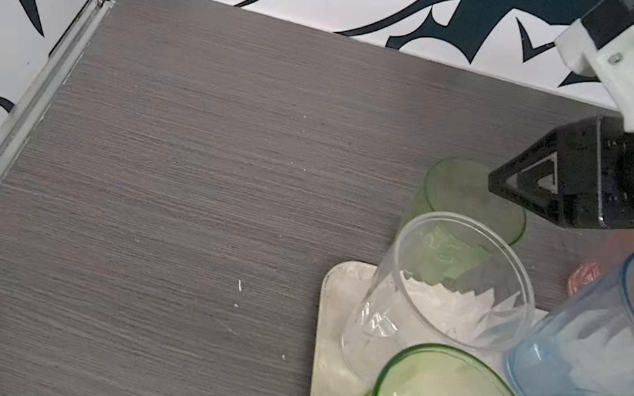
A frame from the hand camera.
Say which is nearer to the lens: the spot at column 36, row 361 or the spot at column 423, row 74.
spot at column 36, row 361
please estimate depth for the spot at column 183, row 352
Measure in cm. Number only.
34.1
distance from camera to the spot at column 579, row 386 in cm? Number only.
34.8
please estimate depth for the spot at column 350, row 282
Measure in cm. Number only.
41.4
